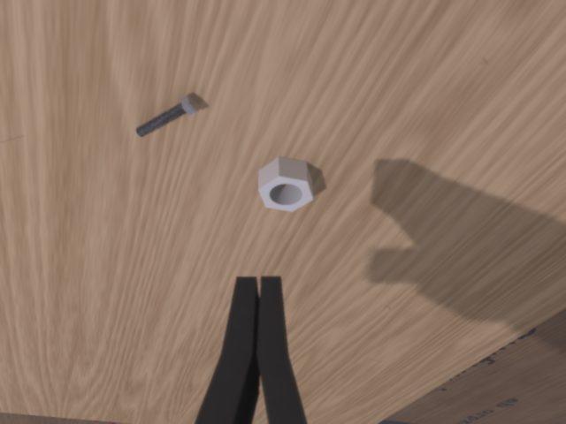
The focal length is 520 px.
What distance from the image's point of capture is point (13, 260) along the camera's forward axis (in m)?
0.25

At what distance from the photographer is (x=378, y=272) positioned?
265 millimetres

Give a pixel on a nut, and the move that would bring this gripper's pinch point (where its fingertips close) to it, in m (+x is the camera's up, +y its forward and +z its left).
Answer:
[285, 193], offset (0.031, 0.075, -0.006)

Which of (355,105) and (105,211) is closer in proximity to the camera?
(355,105)

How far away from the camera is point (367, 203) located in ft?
0.72

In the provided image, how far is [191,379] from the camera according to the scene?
38.1cm

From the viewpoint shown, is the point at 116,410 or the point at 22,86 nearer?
the point at 22,86

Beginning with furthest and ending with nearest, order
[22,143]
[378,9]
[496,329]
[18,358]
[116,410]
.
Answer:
[116,410], [18,358], [496,329], [22,143], [378,9]

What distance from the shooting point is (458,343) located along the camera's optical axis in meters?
0.33

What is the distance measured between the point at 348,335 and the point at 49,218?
0.19m

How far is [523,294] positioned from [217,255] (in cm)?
16.9

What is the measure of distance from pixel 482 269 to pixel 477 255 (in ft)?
0.05

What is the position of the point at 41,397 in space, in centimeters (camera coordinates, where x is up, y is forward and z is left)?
(-14.6, 40.8, 19.1)

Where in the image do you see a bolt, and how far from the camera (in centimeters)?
[170, 115], 17.5 centimeters

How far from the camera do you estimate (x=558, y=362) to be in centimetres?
36.8

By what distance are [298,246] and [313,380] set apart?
177mm

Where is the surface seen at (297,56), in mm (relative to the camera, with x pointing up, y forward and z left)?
(49, 163, -5)

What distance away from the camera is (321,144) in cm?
19.3

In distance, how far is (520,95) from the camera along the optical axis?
176mm
